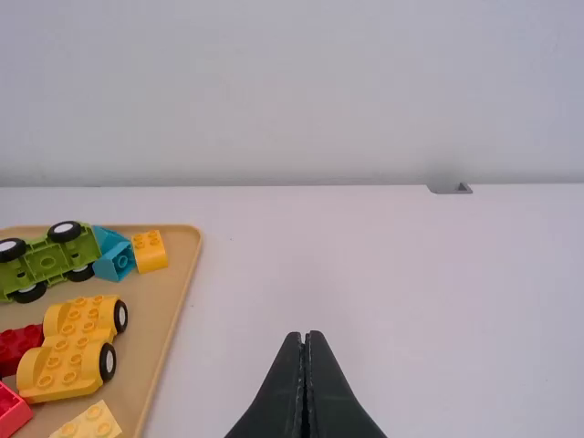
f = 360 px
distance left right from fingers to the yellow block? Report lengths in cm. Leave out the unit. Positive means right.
-16.4

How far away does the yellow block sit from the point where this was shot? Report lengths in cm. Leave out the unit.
38.6

